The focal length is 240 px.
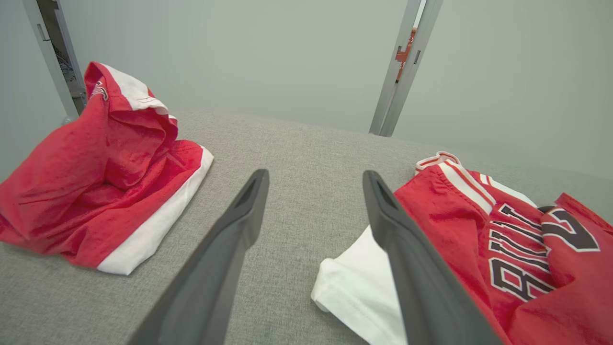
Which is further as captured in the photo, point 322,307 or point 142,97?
point 142,97

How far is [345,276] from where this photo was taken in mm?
175

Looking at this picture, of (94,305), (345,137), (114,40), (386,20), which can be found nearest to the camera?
(94,305)

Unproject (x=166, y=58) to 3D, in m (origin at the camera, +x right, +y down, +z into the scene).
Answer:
(-0.414, -0.317, 0.683)

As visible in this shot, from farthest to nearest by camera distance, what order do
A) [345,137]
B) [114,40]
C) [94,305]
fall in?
[114,40], [345,137], [94,305]

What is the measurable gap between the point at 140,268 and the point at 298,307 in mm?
130

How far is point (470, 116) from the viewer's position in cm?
69.4

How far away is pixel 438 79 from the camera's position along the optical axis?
0.647m

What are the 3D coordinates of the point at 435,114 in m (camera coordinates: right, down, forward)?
(0.395, -0.154, 0.701)

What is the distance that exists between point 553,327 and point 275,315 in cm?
20.9

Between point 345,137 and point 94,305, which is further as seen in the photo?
point 345,137

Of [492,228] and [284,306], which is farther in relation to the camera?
[492,228]

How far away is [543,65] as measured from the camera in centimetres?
59.5

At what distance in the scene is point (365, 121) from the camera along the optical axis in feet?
2.420

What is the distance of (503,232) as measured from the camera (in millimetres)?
223

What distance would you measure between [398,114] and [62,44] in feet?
3.515

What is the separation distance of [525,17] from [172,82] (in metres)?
0.986

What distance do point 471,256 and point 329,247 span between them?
0.121 metres

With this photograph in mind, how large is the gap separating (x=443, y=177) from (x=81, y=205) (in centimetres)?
31.2

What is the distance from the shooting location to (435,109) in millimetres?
692

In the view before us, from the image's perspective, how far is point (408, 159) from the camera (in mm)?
372

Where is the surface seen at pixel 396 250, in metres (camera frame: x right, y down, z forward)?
(0.028, 0.027, 0.071)

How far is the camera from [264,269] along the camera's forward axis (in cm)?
19.3
